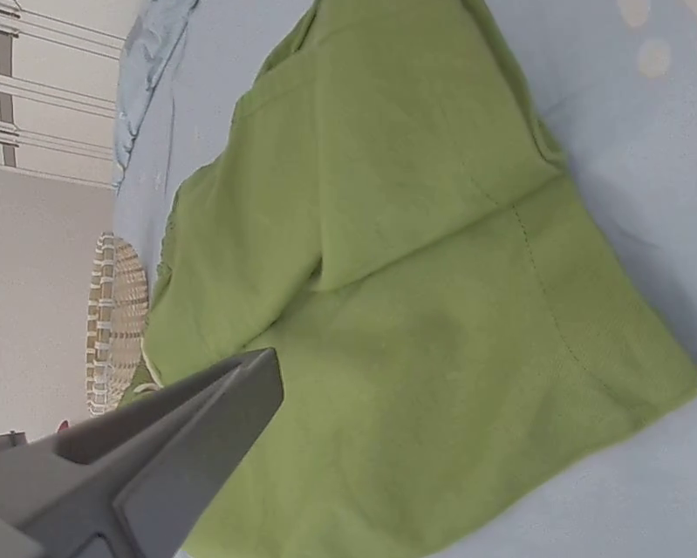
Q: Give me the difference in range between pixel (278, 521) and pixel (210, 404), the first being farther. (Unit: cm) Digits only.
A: 15.2
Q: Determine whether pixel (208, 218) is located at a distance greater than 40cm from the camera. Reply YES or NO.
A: NO
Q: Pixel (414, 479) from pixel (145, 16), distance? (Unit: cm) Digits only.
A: 109.3
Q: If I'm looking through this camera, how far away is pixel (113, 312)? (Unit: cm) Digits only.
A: 59.7
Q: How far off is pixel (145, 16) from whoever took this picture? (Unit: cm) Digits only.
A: 90.3
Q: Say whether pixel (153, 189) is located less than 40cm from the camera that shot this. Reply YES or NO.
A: NO
